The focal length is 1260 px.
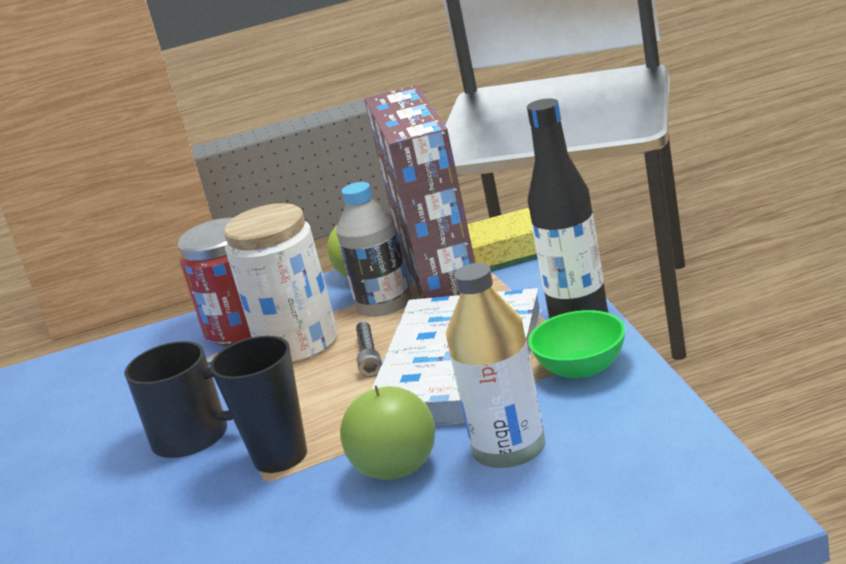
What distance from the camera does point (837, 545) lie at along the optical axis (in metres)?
1.86

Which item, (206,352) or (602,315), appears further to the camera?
(206,352)

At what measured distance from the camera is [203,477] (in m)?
1.15

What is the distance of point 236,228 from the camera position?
4.182 ft

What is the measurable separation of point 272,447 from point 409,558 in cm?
19.3

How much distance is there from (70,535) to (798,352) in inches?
62.96

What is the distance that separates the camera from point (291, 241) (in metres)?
1.26

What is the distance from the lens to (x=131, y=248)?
3023mm

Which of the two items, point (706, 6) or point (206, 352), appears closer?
point (206, 352)

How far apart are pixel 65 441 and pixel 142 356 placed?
0.447ft

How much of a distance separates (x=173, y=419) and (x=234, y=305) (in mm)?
209

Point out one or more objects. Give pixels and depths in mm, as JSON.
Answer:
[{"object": "bottle", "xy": [371, 254], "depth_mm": 1334}]

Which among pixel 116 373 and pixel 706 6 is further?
pixel 706 6

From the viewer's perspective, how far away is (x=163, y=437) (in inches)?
46.57

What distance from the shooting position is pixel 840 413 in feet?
7.05

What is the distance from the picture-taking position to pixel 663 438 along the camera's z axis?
3.477ft

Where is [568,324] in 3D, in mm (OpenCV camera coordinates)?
(141, 41, 1212)

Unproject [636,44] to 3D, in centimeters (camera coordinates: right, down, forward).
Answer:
(43.1, -47.9, 253.4)
